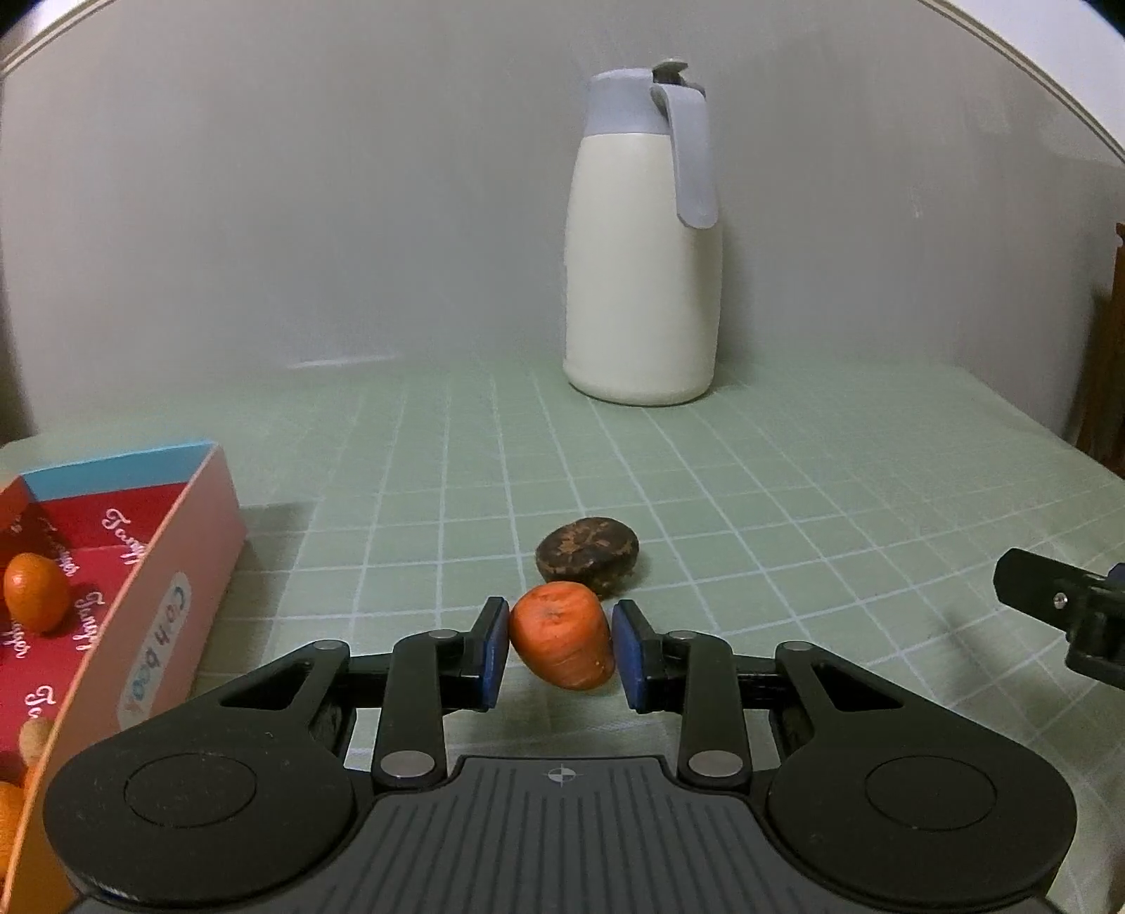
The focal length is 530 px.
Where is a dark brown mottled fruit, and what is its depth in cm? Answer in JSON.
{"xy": [588, 553], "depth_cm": 20.7}
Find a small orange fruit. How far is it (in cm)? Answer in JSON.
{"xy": [562, 643], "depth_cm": 13.9}
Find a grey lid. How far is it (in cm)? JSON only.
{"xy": [618, 105], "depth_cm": 30.7}
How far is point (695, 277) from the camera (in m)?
0.36
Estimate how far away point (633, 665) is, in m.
0.11
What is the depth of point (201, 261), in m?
0.41
